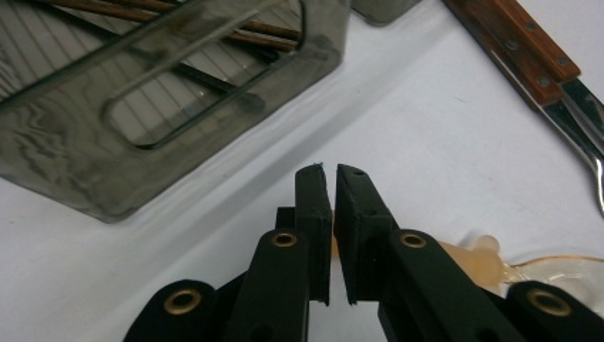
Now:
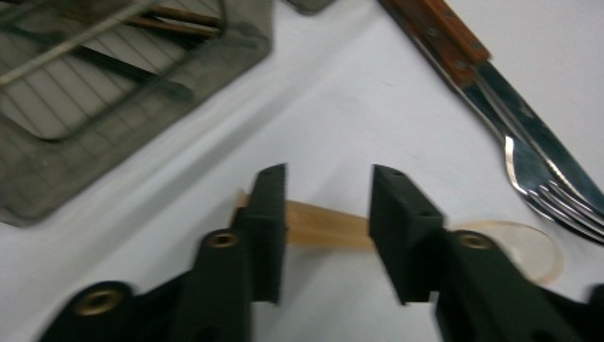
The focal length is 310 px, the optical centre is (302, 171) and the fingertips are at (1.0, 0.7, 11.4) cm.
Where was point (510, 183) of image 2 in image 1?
[601, 213]
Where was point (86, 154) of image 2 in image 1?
[165, 159]
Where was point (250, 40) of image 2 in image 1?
[323, 53]
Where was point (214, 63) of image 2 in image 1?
[287, 75]
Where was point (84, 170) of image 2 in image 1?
[163, 174]
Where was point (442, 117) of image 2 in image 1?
[520, 137]
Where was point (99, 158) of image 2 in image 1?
[176, 163]
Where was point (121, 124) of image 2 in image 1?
[198, 132]
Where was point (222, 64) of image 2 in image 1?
[294, 76]
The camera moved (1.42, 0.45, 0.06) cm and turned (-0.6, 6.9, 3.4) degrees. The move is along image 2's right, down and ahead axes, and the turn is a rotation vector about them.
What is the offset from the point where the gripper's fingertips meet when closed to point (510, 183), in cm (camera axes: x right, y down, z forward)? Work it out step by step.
Same point in image 1: (601, 213)
Lens distortion: small
Corrected for the turn = (601, 213) rotated by (0.6, -6.9, -3.4) degrees = (538, 191)
Shift in x = 538 − 510 = 28 px
Pixels from centre = 538 − 302 = 236 px
Depth = (focal length × move right − pixels from centre × move ahead) / shift = (310 × 1.42 − 236 × 0.06) / 28 = (440.2 − 14.16) / 28 = 426.04 / 28 = 15.2 cm
Right of the camera = (x − centre x) × depth / focal length = (510 − 302) × 15.2 / 310 = 10.2 cm
Down from the camera = (y − centre y) × depth / focal length = (183 − 171) × 15.2 / 310 = 0.6 cm
Offset = (right, down, depth) − fingertips = (10.2, 0.6, 15.2) − (1.0, 0.7, 11.4) = (9.2, -0.1, 3.8) cm
Between the fingers? no
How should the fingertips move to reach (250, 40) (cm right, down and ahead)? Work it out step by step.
Same point in image 1: (323, 53)
Lens distortion: small
Corrected for the turn = (323, 53) rotated by (0.6, -6.9, -3.4) degrees = (278, 49)
Shift in x = 278 − 250 = 28 px
Pixels from centre = 278 − 302 = -24 px
Depth = (focal length × move right − pixels from centre × move ahead) / shift = (310 × 1.42 − (-24) × 0.06) / 28 = (440.2 − (-1.44)) / 28 = 441.64 / 28 = 15.8 cm
Right of the camera = (x − centre x) × depth / focal length = (250 − 302) × 15.8 / 310 = -2.7 cm
Down from the camera = (y − centre y) × depth / focal length = (40 − 171) × 15.8 / 310 = -6.7 cm
Offset = (right, down, depth) − fingertips = (-2.7, -6.7, 15.8) − (1.0, 0.7, 11.4) = (-3.7, -7.4, 4.4) cm
Between the fingers? no
